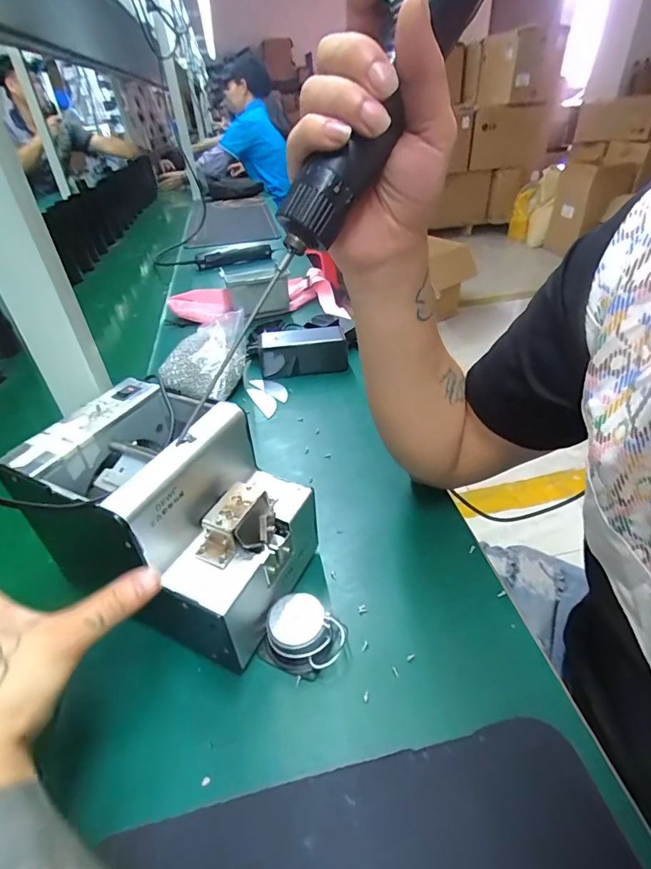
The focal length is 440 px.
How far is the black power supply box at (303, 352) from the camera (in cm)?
65.8
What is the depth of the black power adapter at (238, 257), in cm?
109.8
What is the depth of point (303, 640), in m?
0.313
